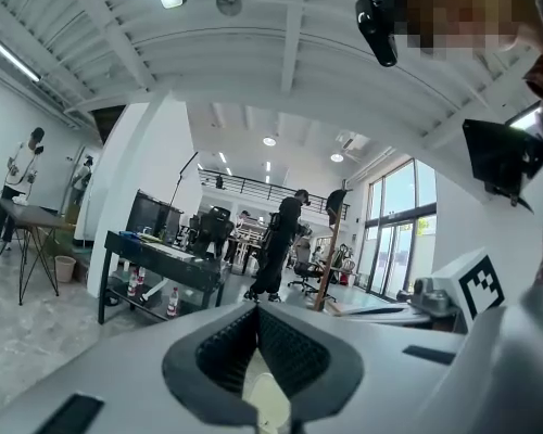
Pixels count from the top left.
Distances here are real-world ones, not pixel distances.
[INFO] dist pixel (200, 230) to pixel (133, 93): 2.5 meters
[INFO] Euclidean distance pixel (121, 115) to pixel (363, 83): 3.5 meters
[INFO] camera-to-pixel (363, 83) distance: 1.5 meters
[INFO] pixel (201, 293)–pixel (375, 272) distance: 5.9 meters
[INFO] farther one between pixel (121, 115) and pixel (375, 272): Pixel (375, 272)
